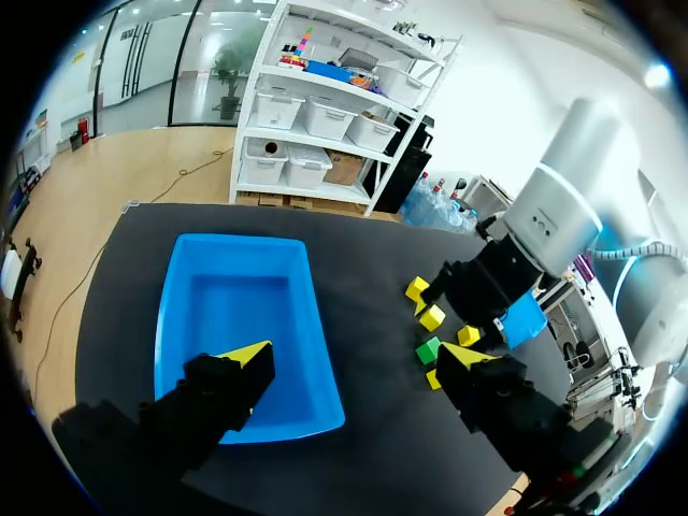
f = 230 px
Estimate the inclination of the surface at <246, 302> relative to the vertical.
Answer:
Approx. 89°.
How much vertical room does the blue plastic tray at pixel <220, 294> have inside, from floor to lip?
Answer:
Approx. 6.2 centimetres.
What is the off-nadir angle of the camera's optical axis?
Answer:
Approx. 48°.
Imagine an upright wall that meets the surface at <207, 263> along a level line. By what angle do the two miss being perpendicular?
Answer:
Approx. 87°.
